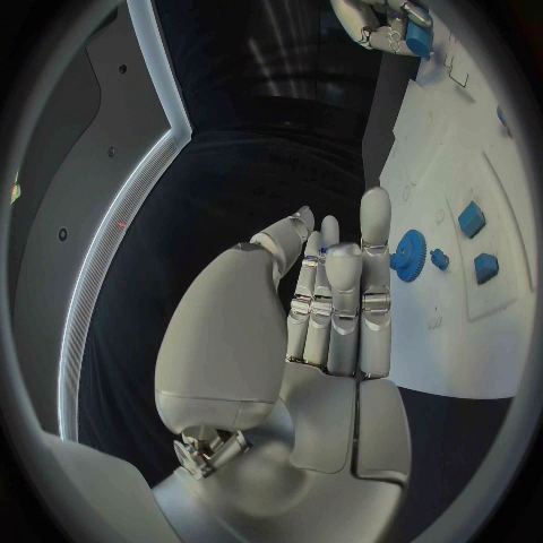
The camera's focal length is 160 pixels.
Prompt: In this picture, how far from the camera is the point at <315, 110>?
Response: approximately 769 millimeters

Prompt: Could you tell me how far apart the point at <315, 110> and the point at <285, 203> really are?
Response: approximately 567 millimeters

Prompt: What distance is there between the point at <153, 146> and the point at <145, 171>?
Response: approximately 206 millimeters

Prompt: Of the point at <285, 203> and the point at <145, 171>, which is a longer way from the camera?
Response: the point at <145, 171>

Prompt: Judge whether the point at <153, 146> lies more than 530 millimeters away from the camera. Return a boolean.
Response: true

